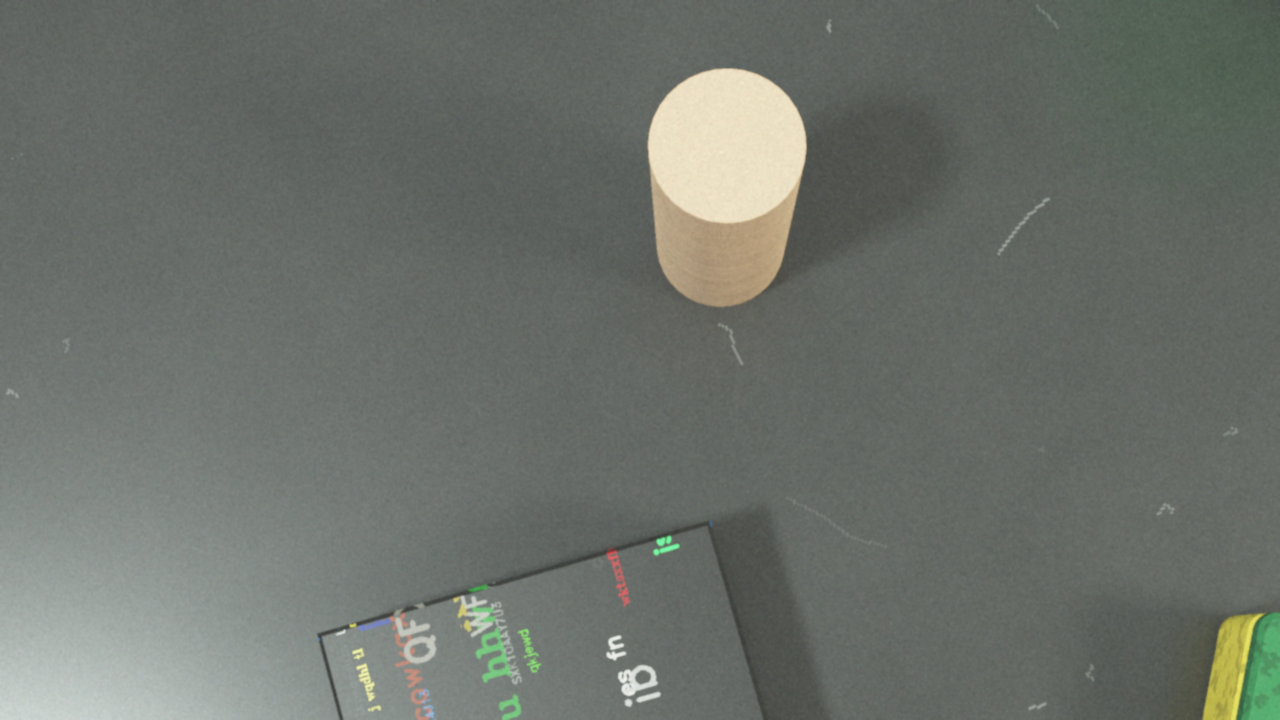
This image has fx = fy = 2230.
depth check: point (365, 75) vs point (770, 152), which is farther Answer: point (365, 75)
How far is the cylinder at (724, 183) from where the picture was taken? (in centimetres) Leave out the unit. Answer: 33.5
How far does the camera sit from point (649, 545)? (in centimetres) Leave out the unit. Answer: 37.9
